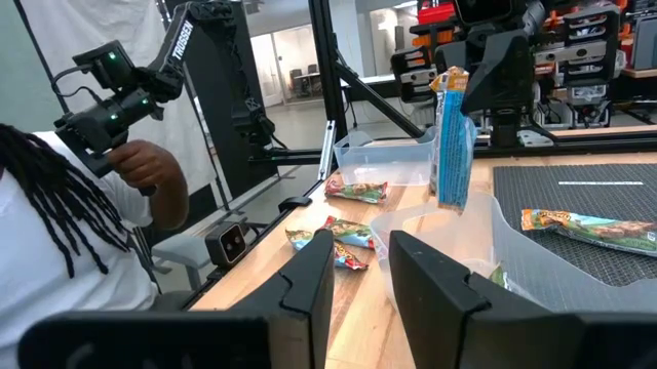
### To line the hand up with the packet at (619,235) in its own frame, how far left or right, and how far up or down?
11.9 inches to the right / 4.7 inches down.

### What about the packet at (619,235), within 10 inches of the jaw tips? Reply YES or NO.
NO.

